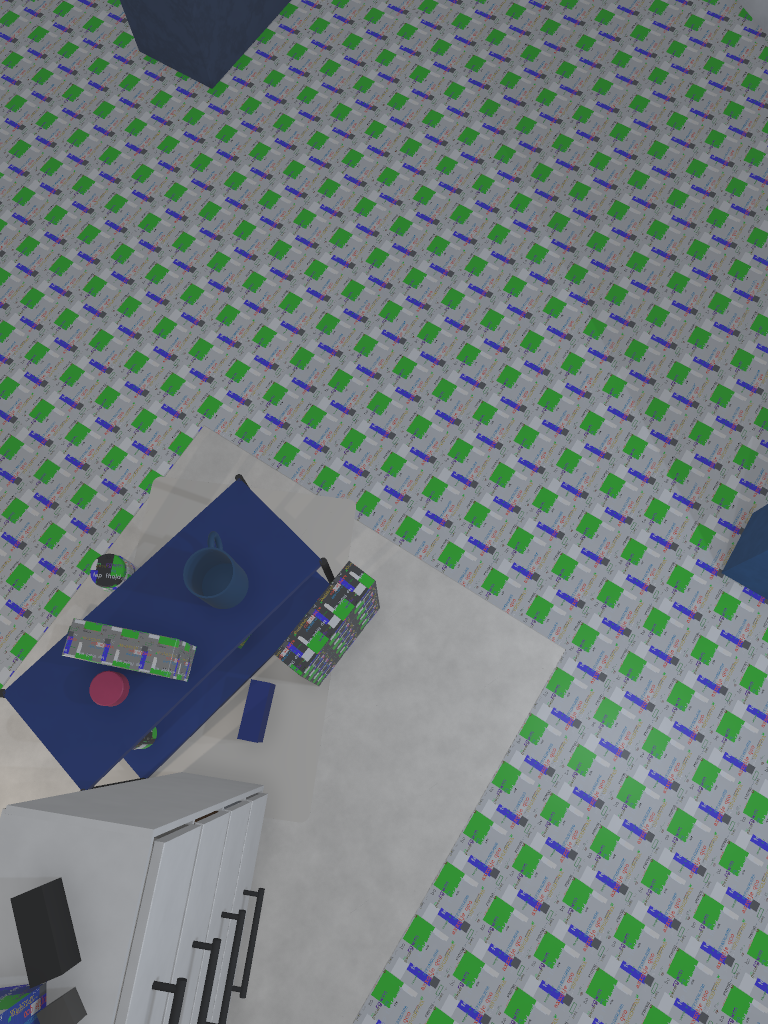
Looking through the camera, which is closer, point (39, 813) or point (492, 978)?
point (39, 813)

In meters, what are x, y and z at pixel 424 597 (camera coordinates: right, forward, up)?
(0.082, 1.465, -0.173)

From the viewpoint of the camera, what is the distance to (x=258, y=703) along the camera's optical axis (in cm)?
135.5

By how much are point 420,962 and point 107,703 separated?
137.6 centimetres

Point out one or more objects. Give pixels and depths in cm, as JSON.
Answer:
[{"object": "cylinder", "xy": [109, 688], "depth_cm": 112.1}]

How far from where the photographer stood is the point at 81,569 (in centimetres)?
231.7

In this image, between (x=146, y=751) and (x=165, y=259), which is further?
(x=165, y=259)

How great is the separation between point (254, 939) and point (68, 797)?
531 millimetres

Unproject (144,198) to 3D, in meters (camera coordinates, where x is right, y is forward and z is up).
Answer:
(-0.899, 2.726, 1.177)

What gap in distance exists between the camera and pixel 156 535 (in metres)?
1.514

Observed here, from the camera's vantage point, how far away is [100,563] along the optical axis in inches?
53.68

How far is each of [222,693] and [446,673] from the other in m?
0.436

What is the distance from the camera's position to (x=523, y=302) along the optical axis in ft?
8.410

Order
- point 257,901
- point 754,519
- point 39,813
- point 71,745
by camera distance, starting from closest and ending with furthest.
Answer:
point 39,813
point 71,745
point 257,901
point 754,519

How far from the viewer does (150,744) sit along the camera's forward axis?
53.76 inches

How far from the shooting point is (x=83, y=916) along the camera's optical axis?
0.733 metres

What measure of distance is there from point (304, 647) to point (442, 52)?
271.0 centimetres

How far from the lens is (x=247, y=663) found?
55.86 inches
